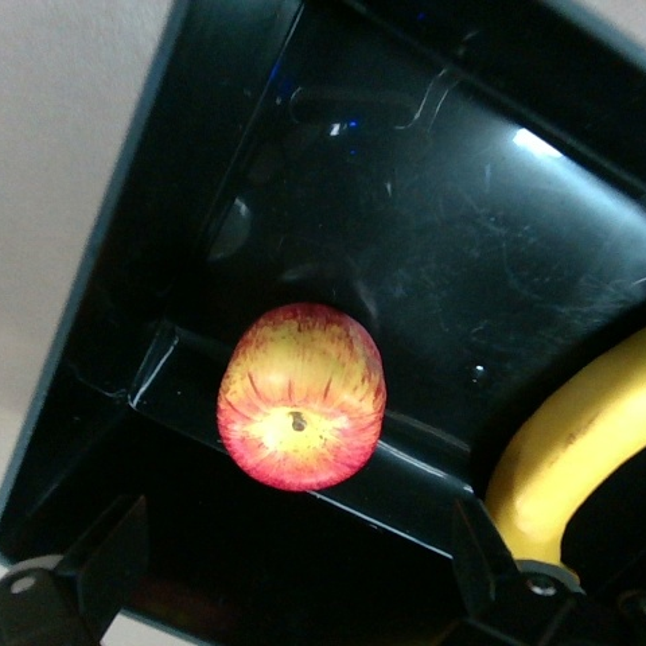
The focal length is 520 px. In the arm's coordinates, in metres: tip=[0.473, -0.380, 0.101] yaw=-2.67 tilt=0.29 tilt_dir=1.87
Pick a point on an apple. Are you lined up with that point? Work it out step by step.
Apple: pixel (303, 384)
Going straight down, the gripper lands at: (311, 447)
Error right in the image ≈ -0.002 m
Error up in the image ≈ 0.028 m
Image right, in the arm's axes = (cos(yaw), sin(yaw)) = (cos(-2.67), sin(-2.67)) = (-0.891, -0.454)
Image up, in the arm's axes = (-sin(yaw), cos(yaw)) = (0.454, -0.891)
Move = error right × image right + error up × image up = -0.002 × (-0.891, -0.454) + 0.028 × (0.454, -0.891) = (0.014, -0.024) m
New position = tip + move = (0.473, -0.380) + (0.014, -0.024) = (0.487, -0.404) m
Length of the move = √(0.014² + (-0.024)²) = 0.028 m
Lined up (within 0.02 m)? 0.028 ≥ 0.02, so no
